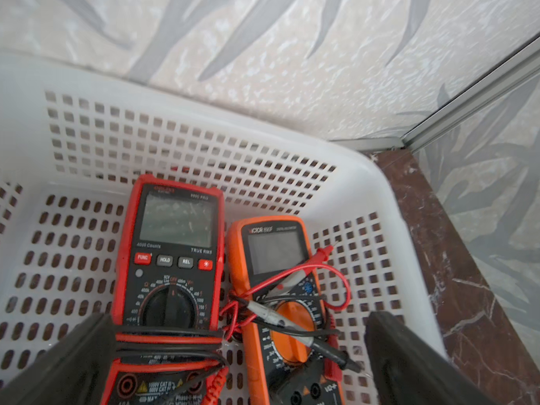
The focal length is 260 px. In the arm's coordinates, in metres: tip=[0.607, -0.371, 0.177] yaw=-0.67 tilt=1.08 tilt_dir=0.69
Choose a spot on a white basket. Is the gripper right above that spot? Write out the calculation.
White basket: at (357, 164)
Spot straight below the gripper: (186, 339)
Gap right in the image ~ 0.143 m
Gap up in the image ~ 0.138 m
Image right, in the arm's axes = (cos(yaw), sin(yaw)) = (cos(-0.67), sin(-0.67)) = (0.784, -0.621)
Image up, in the arm's axes = (-sin(yaw), cos(yaw)) = (0.621, 0.784)
Move = gap right * image right + gap up * image up = 0.143 * (0.784, -0.621) + 0.138 * (0.621, 0.784) = (0.198, 0.019) m
Goal = tip + move = (0.607, -0.371) + (0.198, 0.019) = (0.805, -0.352) m
Length of the move = sqrt(0.198**2 + 0.019**2) = 0.199 m
Lined up (within 0.02 m)? 0.199 >= 0.02, so no
